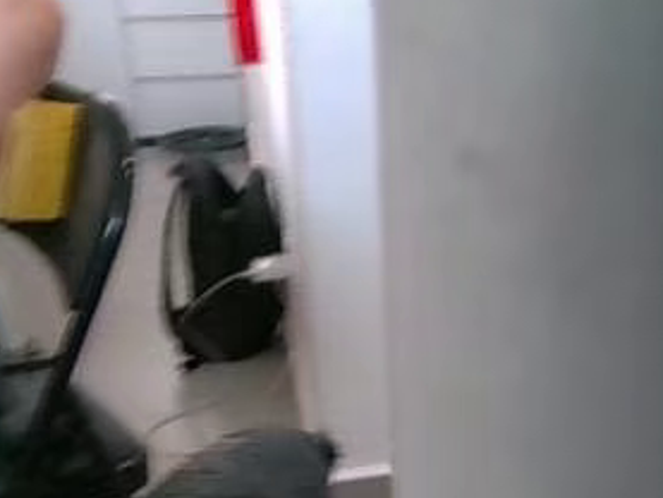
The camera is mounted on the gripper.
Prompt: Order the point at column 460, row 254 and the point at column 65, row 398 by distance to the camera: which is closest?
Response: Should be the point at column 460, row 254.

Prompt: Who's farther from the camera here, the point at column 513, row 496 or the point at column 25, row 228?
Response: The point at column 25, row 228 sits farther back.

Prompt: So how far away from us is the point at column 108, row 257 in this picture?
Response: Roughly 32.9 inches from the viewpoint.

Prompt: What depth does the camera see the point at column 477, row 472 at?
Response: The point at column 477, row 472 sits about 2.3 inches away.

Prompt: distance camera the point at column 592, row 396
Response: Approximately 2.1 inches.

